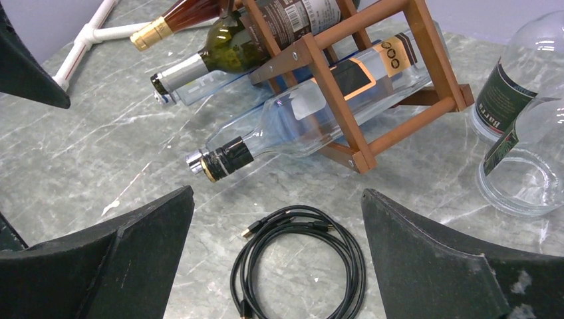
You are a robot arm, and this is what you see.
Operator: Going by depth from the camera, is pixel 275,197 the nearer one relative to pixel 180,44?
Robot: yep
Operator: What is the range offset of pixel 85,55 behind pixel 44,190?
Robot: The gap is 19.2 cm.
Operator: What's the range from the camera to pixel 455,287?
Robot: 6.5 cm from the camera.
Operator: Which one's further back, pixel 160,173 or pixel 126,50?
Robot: Pixel 126,50 is farther.
